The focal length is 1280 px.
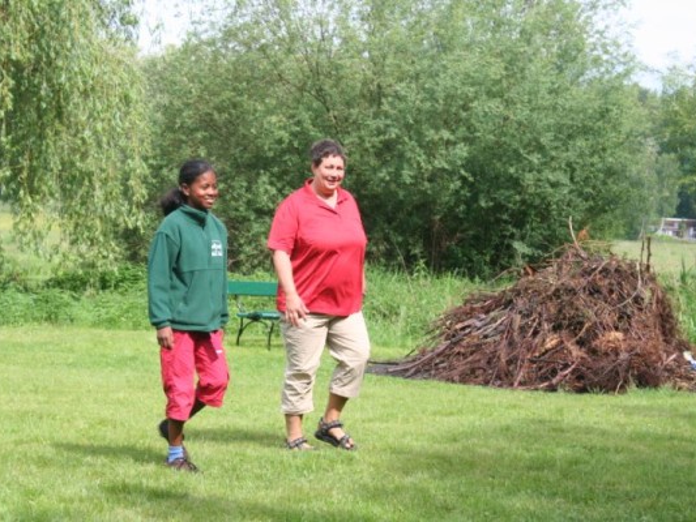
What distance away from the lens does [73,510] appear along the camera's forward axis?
593 cm

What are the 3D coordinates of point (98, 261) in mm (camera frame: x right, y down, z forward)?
(-4096, 11, 21018)

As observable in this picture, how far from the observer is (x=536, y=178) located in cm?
3033

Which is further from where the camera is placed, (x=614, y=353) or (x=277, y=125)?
(x=277, y=125)

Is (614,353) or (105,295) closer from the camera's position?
(614,353)

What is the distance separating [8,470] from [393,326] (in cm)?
1173

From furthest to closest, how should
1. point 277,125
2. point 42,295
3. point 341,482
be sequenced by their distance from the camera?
point 277,125 → point 42,295 → point 341,482

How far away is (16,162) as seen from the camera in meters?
20.4

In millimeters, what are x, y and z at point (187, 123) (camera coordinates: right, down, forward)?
(-3809, -3267, 30346)

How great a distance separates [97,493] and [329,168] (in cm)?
259

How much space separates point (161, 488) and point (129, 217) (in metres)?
15.8

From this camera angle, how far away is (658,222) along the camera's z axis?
7187cm

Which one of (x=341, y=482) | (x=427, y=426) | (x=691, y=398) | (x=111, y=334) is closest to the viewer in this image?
(x=341, y=482)

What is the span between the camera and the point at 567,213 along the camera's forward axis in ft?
104

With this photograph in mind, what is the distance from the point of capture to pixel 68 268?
21.5 m

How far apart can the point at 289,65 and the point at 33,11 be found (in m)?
11.1

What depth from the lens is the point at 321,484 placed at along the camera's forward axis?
6.74m

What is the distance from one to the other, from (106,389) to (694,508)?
630cm

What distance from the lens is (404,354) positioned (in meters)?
15.6

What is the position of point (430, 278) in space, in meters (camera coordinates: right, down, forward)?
(1.59, 0.34, 24.67)

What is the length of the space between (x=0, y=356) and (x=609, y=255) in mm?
6632

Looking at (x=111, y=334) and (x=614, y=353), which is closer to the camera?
(x=614, y=353)

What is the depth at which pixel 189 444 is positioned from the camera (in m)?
8.13
